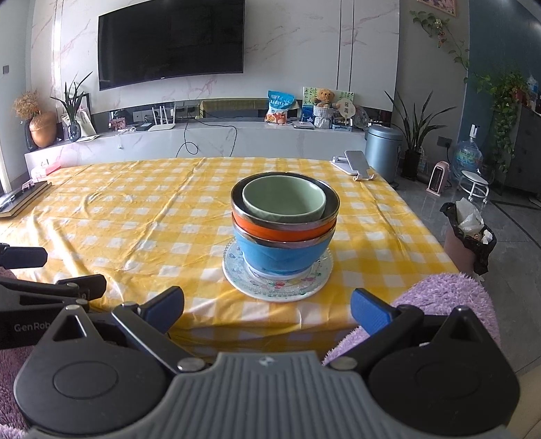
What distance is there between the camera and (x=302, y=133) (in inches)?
65.50

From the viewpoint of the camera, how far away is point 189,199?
1.697 feet

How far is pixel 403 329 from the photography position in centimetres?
7.0

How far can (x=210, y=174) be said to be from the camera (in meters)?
0.636

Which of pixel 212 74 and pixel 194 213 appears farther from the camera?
pixel 212 74

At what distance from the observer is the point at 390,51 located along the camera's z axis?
1.527 metres

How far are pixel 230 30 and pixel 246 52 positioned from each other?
20.9 cm

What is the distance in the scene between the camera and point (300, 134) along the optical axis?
5.457 ft

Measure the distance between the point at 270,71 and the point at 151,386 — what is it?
1949 millimetres

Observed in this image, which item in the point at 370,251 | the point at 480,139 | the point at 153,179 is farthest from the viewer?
the point at 480,139

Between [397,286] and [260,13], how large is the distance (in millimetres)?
1916

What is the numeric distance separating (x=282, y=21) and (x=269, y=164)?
1.460 m

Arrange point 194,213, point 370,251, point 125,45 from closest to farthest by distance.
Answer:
point 370,251
point 194,213
point 125,45

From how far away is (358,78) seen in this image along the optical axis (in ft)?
5.457

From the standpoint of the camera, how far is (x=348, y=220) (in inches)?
18.33

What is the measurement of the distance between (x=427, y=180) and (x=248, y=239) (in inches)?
75.93

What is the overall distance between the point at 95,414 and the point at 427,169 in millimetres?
2329

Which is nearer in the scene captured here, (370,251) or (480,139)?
(370,251)

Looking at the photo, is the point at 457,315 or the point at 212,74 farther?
the point at 212,74

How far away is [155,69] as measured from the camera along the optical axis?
153.1cm

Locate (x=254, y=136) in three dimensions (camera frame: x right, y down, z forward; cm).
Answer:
(-10.3, -55.1, 166.6)

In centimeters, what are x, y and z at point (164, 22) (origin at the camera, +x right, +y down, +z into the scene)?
(-74.7, -142.1, 134.3)

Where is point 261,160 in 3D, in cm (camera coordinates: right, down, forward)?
(-2.5, -17.1, 73.9)
